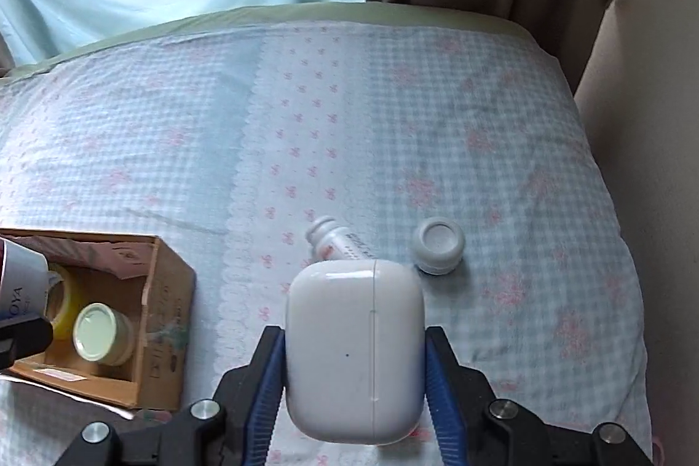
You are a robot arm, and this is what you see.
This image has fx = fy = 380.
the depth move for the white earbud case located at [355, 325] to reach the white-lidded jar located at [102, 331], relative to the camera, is farther
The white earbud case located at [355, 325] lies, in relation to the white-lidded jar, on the right side of it in the image.
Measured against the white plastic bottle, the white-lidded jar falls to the left in the image.
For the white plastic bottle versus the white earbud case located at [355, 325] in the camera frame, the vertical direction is up.
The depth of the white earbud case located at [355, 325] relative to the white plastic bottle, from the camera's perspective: closer.
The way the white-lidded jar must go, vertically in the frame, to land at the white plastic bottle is up.
